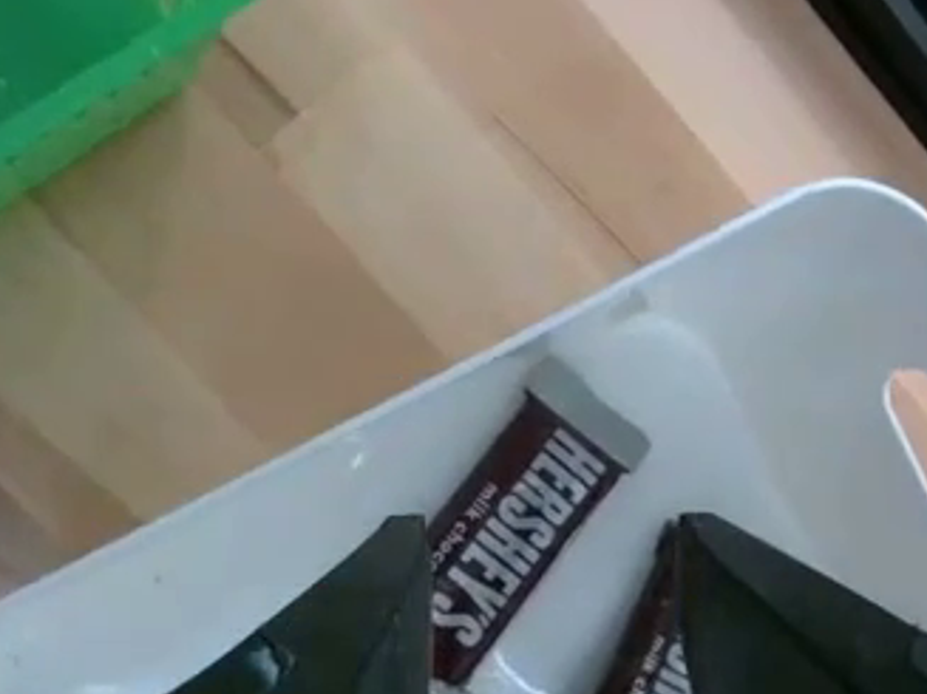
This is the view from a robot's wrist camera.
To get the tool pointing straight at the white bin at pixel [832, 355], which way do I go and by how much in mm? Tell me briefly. Roughly 59 millimeters right and 0 millimeters up.
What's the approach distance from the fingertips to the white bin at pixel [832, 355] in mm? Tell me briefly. About 84 millimeters along the axis.
